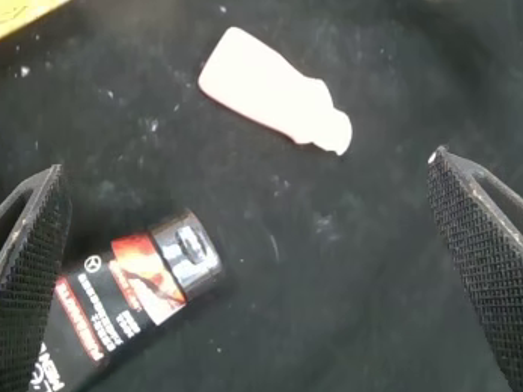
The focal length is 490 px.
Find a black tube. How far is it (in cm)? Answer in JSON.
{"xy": [122, 290], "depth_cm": 25.6}
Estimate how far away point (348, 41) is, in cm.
41.2
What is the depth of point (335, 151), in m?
0.351
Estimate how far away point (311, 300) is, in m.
0.322
